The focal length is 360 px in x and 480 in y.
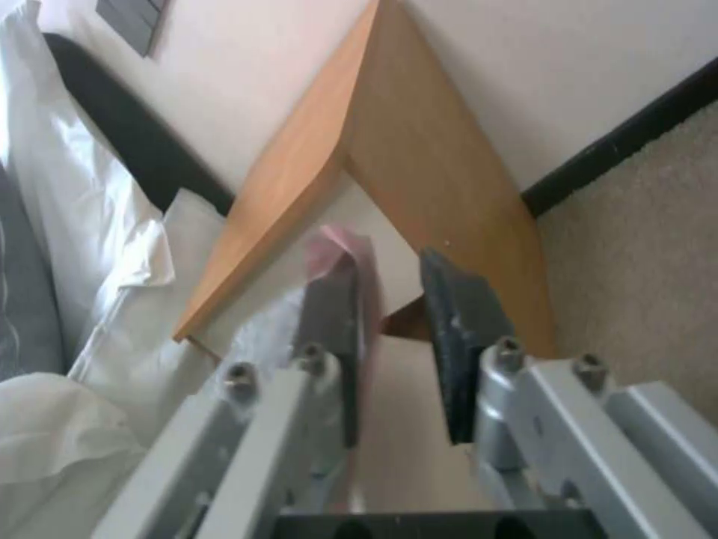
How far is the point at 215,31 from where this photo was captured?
62.3 cm

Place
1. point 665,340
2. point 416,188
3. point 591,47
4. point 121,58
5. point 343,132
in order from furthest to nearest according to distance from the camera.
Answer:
point 121,58 → point 591,47 → point 665,340 → point 416,188 → point 343,132

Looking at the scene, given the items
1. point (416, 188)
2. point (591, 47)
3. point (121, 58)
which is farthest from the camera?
point (121, 58)

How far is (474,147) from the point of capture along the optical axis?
0.58 m

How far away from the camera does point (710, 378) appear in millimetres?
417

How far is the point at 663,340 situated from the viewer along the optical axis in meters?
0.47

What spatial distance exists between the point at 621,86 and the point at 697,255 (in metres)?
0.22

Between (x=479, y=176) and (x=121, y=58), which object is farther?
(x=121, y=58)

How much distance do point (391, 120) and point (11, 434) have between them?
0.48 m

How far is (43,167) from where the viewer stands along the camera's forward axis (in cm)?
62.7

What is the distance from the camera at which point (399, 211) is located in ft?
1.17

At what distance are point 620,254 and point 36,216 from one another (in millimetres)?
975

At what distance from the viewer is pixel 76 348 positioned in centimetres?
65.5

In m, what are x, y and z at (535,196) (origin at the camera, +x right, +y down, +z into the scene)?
(0.335, -0.104, 0.689)

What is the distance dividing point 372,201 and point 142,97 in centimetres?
61.6

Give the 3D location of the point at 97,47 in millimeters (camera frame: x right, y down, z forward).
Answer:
(-494, -313, 675)

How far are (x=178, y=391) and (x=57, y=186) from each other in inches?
14.03

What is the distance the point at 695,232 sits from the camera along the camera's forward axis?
1.610 feet

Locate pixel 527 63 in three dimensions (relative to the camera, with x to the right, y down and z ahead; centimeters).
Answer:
(26.5, -24.3, 56.7)

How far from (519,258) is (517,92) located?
20.9 cm

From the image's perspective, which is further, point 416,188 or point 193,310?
point 193,310

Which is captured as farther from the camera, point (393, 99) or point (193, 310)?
point (193, 310)

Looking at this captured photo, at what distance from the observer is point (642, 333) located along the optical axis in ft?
1.60
